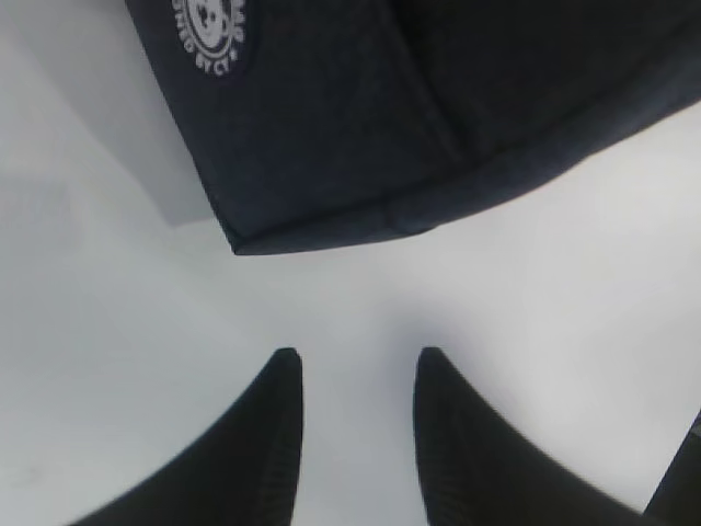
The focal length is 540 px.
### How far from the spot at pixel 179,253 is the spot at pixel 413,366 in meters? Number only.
0.120

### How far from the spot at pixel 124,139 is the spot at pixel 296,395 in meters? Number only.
0.161

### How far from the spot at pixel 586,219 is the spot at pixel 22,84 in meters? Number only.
0.269

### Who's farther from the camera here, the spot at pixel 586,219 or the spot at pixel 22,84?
spot at pixel 586,219

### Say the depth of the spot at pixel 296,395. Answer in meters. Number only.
0.105

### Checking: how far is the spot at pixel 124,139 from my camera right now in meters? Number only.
0.223

